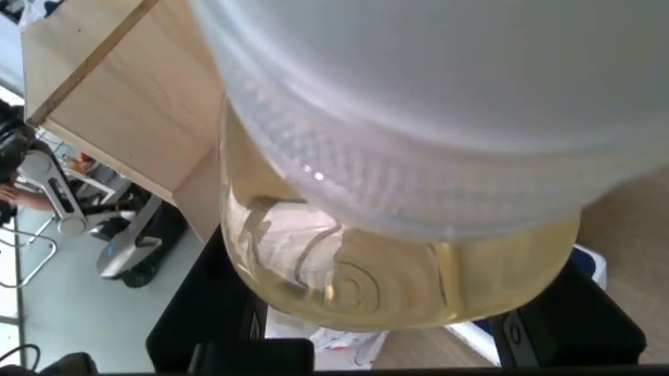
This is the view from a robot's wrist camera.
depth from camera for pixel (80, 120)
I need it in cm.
The camera is 57.9 cm from pixel (80, 120).
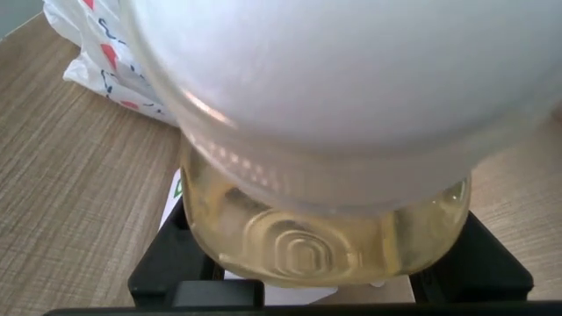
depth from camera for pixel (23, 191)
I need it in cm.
The camera is 15.3 cm from pixel (23, 191).
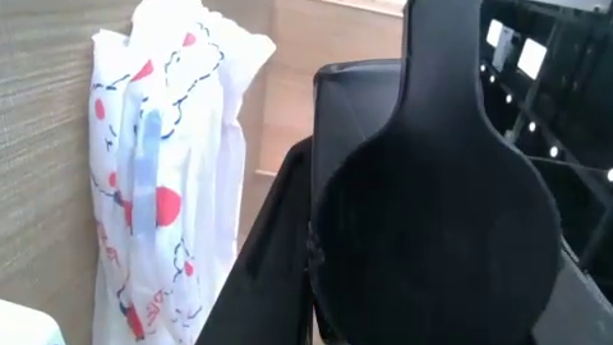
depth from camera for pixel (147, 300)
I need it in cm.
The camera is 32.5 cm from pixel (147, 300).
